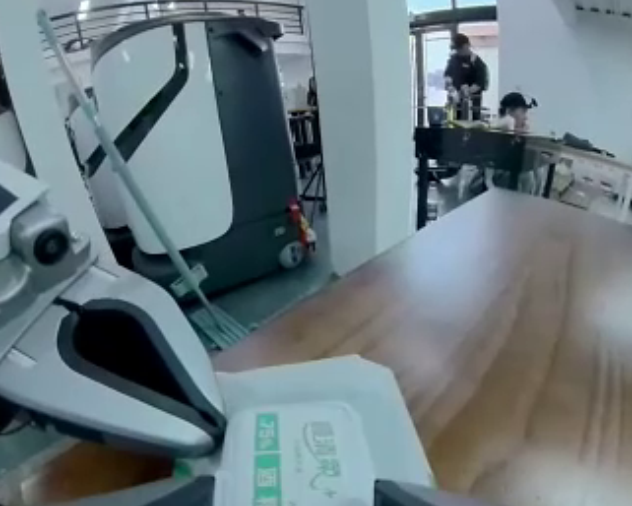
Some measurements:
Q: Which one is closer up, point (552, 174) or point (304, 333)?
A: point (304, 333)
Q: How much is the distance from point (97, 298) to point (552, 174) in inches? No need to be exact.
A: 94 in
Q: For the log: distance between point (282, 223) and point (304, 333) in inches? No need to be exact.
A: 41 in
Q: For this image, determine the depth of point (225, 237). Use inches. No need to be exact.
A: 45 in
Q: Would you say point (97, 298) or point (251, 65) is farther from the camera?
A: point (251, 65)
Q: whats closer to the camera point (341, 150) or point (282, 223)
A: point (341, 150)
